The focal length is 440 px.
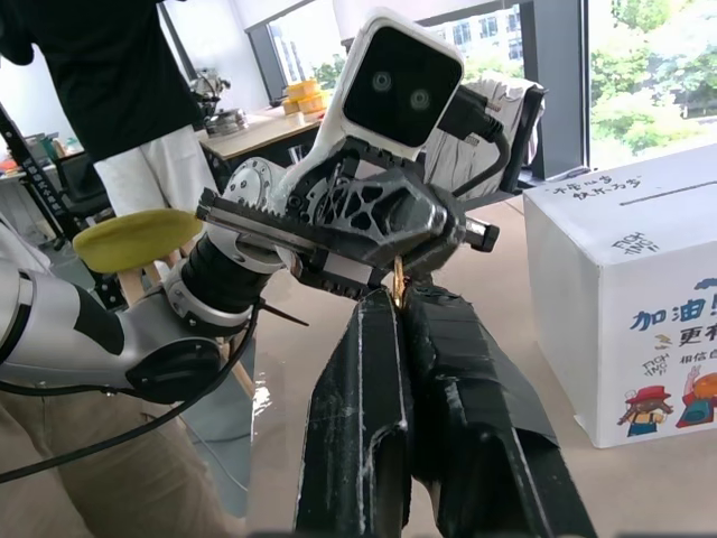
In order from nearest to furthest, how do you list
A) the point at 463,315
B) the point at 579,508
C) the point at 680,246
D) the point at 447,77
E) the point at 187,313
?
the point at 579,508 < the point at 463,315 < the point at 447,77 < the point at 680,246 < the point at 187,313

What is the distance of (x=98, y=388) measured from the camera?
311 millimetres

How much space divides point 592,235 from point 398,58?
187mm

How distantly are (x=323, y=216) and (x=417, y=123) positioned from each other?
67mm

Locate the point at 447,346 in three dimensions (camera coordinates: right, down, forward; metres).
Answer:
(0.015, 0.014, 0.067)

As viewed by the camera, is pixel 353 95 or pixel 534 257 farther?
pixel 534 257

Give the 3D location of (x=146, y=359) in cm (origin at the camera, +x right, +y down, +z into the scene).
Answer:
(-15.3, 7.5, 32.0)

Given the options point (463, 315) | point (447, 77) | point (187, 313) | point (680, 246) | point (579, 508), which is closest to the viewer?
point (579, 508)

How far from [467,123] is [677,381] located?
0.776 ft

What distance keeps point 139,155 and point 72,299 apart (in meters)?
1.202

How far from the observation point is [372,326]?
7.5 cm

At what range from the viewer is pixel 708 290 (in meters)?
0.265

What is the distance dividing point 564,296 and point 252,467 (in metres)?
0.282

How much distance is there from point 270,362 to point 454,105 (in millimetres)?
361

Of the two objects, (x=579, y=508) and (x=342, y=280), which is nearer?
(x=579, y=508)

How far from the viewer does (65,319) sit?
0.899 feet

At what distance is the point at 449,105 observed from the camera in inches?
8.16

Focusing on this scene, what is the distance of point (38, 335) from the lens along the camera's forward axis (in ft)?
0.848

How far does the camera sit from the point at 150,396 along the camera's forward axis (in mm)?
332

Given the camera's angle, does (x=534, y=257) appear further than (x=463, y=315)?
Yes

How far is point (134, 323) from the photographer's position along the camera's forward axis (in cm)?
32.9

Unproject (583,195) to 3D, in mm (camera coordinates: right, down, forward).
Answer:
(177, -48, 334)

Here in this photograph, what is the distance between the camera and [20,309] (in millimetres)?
253
